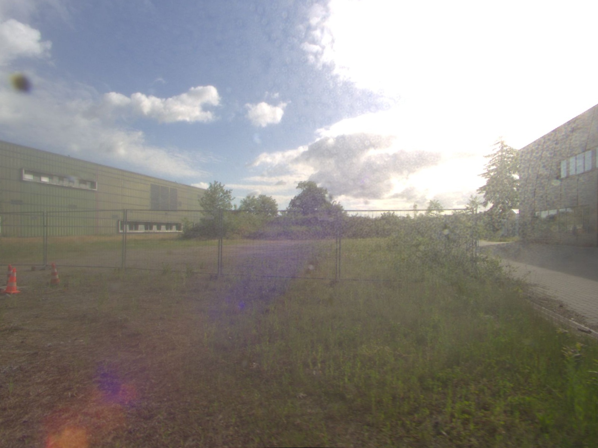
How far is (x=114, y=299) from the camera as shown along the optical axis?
7552mm

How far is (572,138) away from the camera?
98.1 ft

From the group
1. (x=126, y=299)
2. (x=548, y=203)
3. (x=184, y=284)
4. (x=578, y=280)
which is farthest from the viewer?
(x=548, y=203)

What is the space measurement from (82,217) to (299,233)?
30.1 m

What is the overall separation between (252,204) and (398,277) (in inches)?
2632

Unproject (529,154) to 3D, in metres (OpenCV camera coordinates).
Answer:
(23.90, -6.89, 38.13)

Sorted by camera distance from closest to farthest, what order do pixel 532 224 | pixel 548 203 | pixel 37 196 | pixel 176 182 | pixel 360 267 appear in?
pixel 360 267 → pixel 548 203 → pixel 532 224 → pixel 37 196 → pixel 176 182

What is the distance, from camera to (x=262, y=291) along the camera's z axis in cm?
833

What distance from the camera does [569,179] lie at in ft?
99.7

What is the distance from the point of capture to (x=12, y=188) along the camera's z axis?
39466mm

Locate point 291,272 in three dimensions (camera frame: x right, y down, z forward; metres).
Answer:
(-0.25, 1.46, 11.49)

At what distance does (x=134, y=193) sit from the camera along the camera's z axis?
58859 mm

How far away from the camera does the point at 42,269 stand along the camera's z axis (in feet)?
40.8

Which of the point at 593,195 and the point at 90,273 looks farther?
the point at 593,195

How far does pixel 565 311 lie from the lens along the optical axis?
6.66 m

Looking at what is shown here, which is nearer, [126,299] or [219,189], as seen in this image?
[126,299]

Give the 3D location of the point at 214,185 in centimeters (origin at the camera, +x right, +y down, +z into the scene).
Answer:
(-1186, -519, 5180)

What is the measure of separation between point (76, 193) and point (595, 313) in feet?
176

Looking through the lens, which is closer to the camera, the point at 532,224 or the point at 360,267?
the point at 360,267

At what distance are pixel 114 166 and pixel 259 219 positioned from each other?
24.9 m

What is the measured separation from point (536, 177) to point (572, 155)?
7060 mm

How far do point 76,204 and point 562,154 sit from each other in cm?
5388

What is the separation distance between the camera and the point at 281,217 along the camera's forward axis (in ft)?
216
